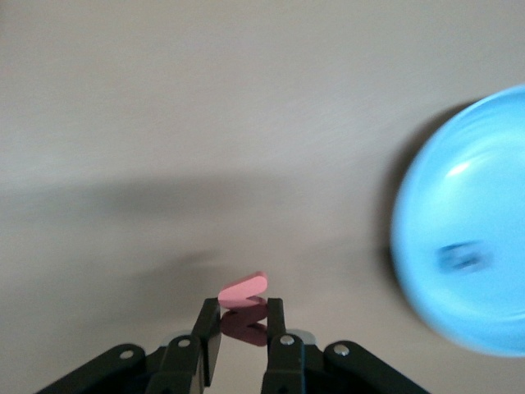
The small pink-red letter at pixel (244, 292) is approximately 1.8 cm in width.
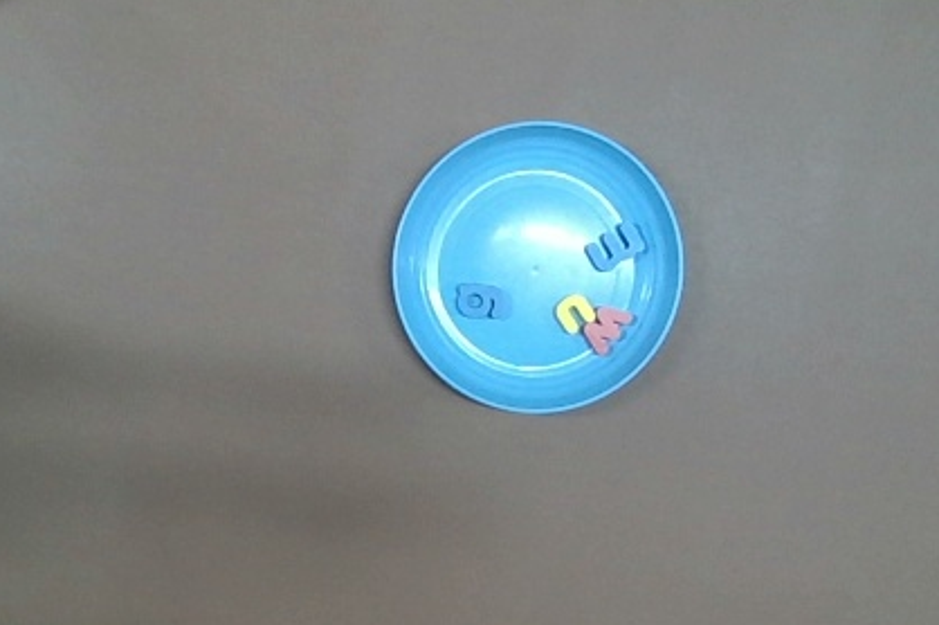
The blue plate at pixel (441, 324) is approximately 20.1 cm in width.
